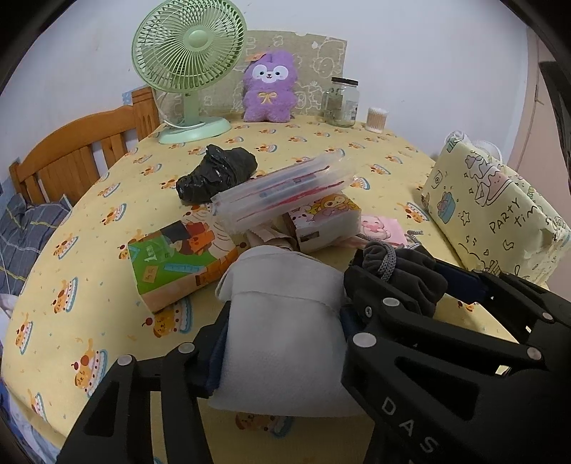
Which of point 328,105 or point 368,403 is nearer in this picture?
point 368,403

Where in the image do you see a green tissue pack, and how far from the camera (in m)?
(178, 257), 0.128 m

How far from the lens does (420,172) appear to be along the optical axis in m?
0.329

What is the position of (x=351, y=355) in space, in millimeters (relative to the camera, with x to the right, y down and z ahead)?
(19, 32, 60)

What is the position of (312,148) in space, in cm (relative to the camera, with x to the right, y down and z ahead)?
(4.2, -17.3, 34.6)

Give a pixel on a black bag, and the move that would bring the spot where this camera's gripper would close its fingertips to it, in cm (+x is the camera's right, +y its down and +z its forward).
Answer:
(217, 171), offset (-7.0, -11.3, 7.4)

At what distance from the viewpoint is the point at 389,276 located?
110 millimetres

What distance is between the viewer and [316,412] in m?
0.074

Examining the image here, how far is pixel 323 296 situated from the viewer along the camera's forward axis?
0.107 m

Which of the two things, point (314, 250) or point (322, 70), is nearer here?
point (314, 250)

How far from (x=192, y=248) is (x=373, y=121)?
593mm

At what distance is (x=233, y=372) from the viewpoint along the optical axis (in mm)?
75

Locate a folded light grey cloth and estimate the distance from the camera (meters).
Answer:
(285, 338), 0.086 meters

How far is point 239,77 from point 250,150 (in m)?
0.367

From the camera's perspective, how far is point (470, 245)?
152 millimetres

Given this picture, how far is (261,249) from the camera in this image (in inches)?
4.71

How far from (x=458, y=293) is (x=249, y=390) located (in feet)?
0.415

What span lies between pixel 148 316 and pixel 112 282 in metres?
0.053

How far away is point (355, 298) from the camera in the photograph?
9.9 centimetres

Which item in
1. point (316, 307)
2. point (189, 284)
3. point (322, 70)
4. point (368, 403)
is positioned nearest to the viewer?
point (368, 403)
